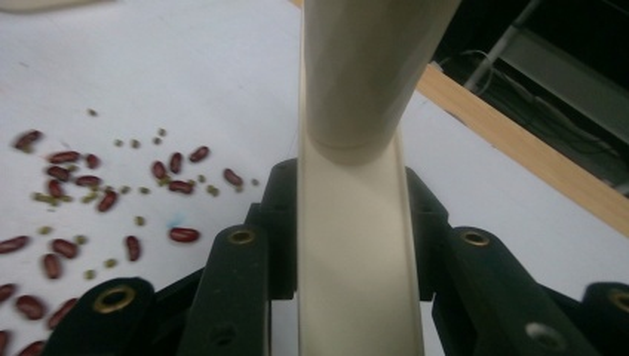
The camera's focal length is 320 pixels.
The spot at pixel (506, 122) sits 37.9 cm from the camera.
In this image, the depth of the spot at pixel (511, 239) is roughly 25.4 cm.
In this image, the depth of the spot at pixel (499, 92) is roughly 167.9 cm.
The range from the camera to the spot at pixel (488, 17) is 136.9 cm.
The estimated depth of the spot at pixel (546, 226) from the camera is 27.2 cm.
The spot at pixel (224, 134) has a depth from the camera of 24.9 cm.
